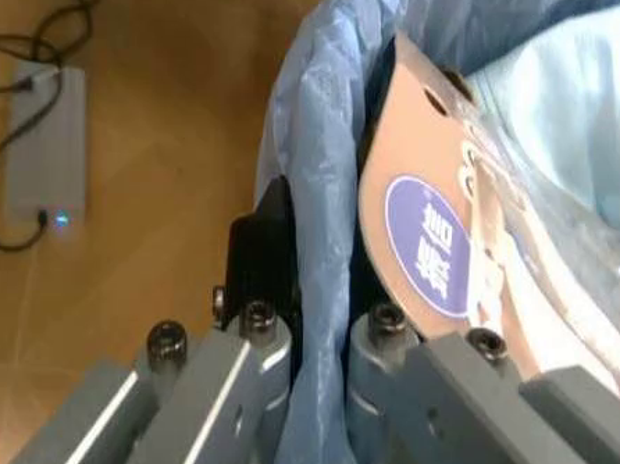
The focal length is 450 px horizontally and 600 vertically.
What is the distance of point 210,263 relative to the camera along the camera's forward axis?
91.1 cm

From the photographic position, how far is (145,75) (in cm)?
99.5

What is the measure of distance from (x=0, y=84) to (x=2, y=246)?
27.1 centimetres

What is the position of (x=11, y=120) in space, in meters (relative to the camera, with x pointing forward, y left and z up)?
(0.769, 0.553, 0.155)

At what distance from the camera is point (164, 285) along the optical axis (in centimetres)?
84.5

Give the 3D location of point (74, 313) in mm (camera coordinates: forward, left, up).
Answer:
(745, 411, -107)

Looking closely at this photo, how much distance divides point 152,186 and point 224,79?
318mm

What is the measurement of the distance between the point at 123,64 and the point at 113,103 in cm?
9.2

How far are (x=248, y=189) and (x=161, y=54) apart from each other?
0.329 meters

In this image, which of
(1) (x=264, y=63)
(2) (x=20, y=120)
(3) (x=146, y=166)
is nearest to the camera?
(2) (x=20, y=120)

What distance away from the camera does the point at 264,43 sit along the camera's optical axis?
4.025 ft

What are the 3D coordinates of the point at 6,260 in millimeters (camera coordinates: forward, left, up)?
(718, 522, -38)

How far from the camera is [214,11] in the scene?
117.9cm

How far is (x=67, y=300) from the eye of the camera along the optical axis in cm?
74.7

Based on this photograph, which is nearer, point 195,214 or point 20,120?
point 20,120

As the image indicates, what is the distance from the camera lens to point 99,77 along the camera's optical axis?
3.068 ft

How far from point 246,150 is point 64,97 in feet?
1.337

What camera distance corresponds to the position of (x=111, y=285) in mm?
795

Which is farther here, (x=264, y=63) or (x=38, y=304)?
(x=264, y=63)

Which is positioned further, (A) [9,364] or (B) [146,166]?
(B) [146,166]

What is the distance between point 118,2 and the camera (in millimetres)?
1034

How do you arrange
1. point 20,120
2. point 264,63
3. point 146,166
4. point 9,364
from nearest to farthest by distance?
point 9,364
point 20,120
point 146,166
point 264,63

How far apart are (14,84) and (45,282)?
0.303 metres
